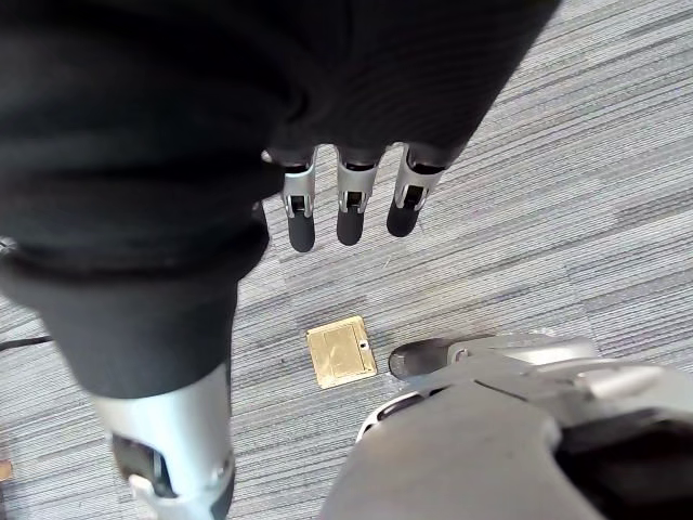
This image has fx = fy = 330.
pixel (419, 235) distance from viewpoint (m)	0.596
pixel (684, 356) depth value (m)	0.490
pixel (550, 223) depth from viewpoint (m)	0.553
